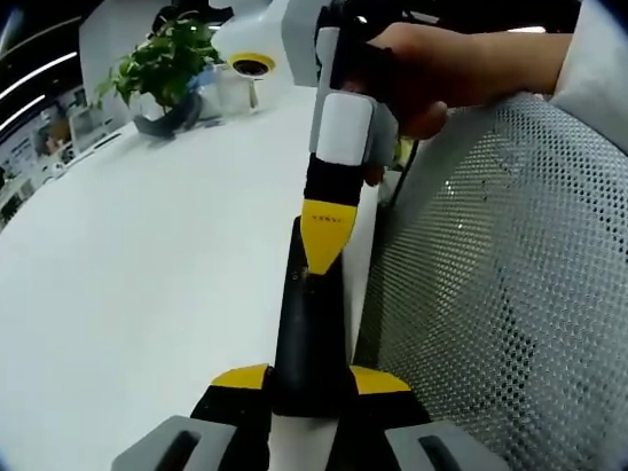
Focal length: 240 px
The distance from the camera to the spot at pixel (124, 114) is 162.5 centimetres.
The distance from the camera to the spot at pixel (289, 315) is 12.2 centimetres.
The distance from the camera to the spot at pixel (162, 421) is 8.9 centimetres.
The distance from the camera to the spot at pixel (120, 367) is 10.9 centimetres.
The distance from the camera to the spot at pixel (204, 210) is 23.6 centimetres.
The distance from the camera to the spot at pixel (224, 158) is 33.3 centimetres.
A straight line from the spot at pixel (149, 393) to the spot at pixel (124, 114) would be 269.3 centimetres long.
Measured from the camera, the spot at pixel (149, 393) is 10.0 centimetres away.
